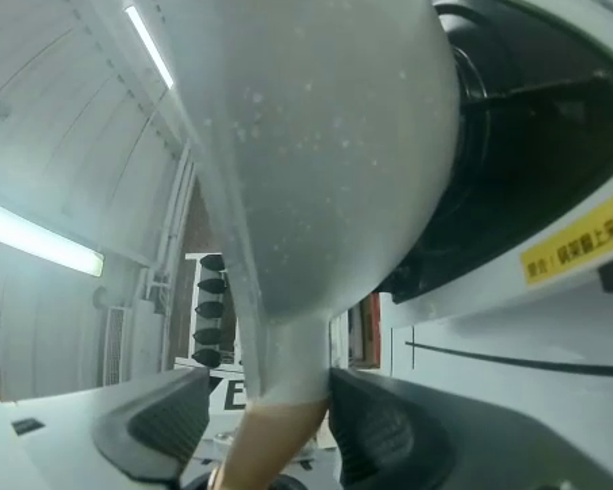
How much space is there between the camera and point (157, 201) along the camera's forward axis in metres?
2.243

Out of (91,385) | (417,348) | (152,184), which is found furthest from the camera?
(152,184)

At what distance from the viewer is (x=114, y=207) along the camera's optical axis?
1520mm

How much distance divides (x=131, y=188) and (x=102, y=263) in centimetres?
111.1

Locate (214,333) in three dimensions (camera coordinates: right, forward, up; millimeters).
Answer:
(-715, 1405, -698)

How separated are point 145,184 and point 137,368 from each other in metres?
2.126

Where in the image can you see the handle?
[264, 470]

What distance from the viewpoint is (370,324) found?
6.003ft

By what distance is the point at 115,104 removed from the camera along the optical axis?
4.578ft

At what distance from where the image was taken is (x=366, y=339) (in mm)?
1866

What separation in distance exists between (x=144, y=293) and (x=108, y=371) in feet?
2.904

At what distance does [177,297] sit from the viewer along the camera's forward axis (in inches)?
82.47

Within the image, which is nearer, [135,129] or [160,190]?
[135,129]

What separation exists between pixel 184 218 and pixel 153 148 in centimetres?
104.7

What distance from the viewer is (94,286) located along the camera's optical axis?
47.21 inches

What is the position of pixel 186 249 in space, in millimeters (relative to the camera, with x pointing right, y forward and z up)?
(-1552, 2365, -33)

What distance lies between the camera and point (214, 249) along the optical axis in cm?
237.8

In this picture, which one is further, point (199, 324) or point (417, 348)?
point (199, 324)
